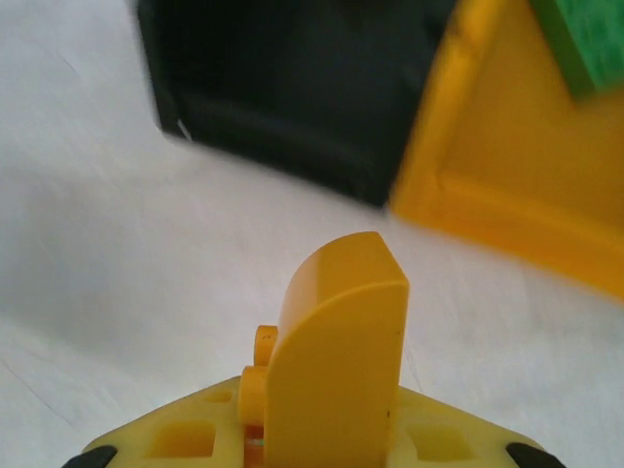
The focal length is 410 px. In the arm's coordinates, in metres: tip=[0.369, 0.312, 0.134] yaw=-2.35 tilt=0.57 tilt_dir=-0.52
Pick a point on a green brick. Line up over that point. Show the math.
Green brick: at (595, 29)
Spot straight below the gripper: (310, 402)
Offset right in the image ≈ 0.110 m
Offset up in the image ≈ 0.134 m
Image right, in the arm's axes = (cos(yaw), sin(yaw)) = (cos(-2.35), sin(-2.35)) = (-0.703, -0.711)
Image up, in the arm's axes = (-sin(yaw), cos(yaw)) = (0.711, -0.703)
Move = offset right * image right + offset up * image up = 0.110 * (-0.703, -0.711) + 0.134 * (0.711, -0.703) = (0.018, -0.172) m
New position = tip + move = (0.369, 0.312) + (0.018, -0.172) = (0.387, 0.140) m
Length of the move = sqrt(0.018^2 + (-0.172)^2) = 0.173 m
Already lined up (within 0.02 m)? 0.173 >= 0.02, so no
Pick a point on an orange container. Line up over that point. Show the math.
Orange container: at (529, 171)
Spot straight below the gripper: (310, 402)
Offset right in the image ≈ 0.089 m
Offset up in the image ≈ 0.079 m
Image right, in the arm's axes = (cos(yaw), sin(yaw)) = (cos(-2.35), sin(-2.35)) = (-0.703, -0.711)
Image up, in the arm's axes = (-sin(yaw), cos(yaw)) = (0.711, -0.703)
Move = offset right * image right + offset up * image up = 0.089 * (-0.703, -0.711) + 0.079 * (0.711, -0.703) = (-0.006, -0.119) m
New position = tip + move = (0.369, 0.312) + (-0.006, -0.119) = (0.363, 0.193) m
Length of the move = sqrt((-0.006)^2 + (-0.119)^2) = 0.119 m
Already lined up (within 0.02 m)? 0.119 >= 0.02, so no
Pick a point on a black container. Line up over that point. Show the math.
Black container: at (302, 82)
Spot straight below the gripper: (310, 402)
Offset right in the image ≈ -0.021 m
Offset up in the image ≈ 0.135 m
Image right, in the arm's axes = (cos(yaw), sin(yaw)) = (cos(-2.35), sin(-2.35)) = (-0.703, -0.711)
Image up, in the arm's axes = (-sin(yaw), cos(yaw)) = (0.711, -0.703)
Move = offset right * image right + offset up * image up = -0.021 * (-0.703, -0.711) + 0.135 * (0.711, -0.703) = (0.111, -0.080) m
New position = tip + move = (0.369, 0.312) + (0.111, -0.080) = (0.480, 0.232) m
Length of the move = sqrt(0.111^2 + (-0.080)^2) = 0.137 m
Already lined up (within 0.02 m)? 0.137 >= 0.02, so no
